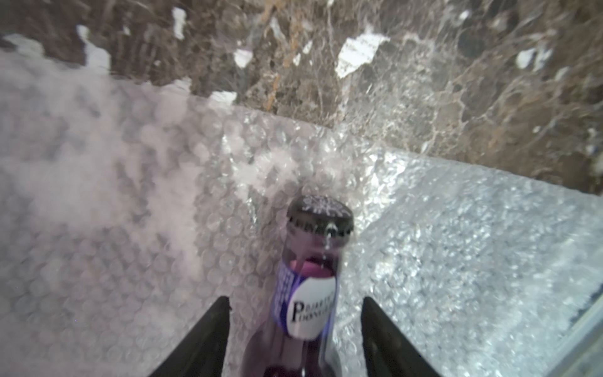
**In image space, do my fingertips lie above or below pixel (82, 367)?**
The fingertips appear above pixel (82, 367) in the image.

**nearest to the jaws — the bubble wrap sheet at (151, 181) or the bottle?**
I'd say the bottle.

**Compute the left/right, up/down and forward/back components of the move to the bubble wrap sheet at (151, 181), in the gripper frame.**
It's 0.075 m left, 0.041 m up and 0.039 m forward in the gripper's frame.

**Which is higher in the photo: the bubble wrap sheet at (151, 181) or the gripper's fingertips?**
The bubble wrap sheet at (151, 181) is higher in the photo.

